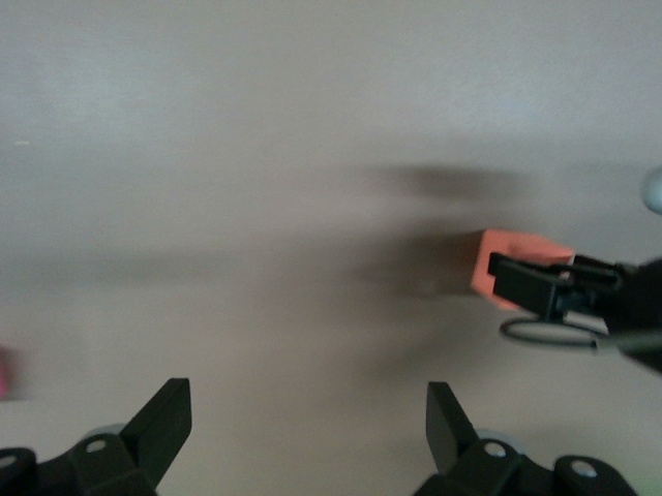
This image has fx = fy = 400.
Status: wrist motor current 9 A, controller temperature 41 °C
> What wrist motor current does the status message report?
9 A
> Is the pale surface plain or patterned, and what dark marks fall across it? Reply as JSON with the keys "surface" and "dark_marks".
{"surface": "plain", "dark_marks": "soft, blurry shadows"}
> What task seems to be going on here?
A second robot gripper seems to be holding a block, perhaps to move it or hand it over.
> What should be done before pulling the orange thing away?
Let the jaws gripping it open
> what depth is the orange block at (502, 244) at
0.392 m
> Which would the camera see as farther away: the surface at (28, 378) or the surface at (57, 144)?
The surface at (28, 378)
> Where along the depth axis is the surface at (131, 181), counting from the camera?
0.364 m
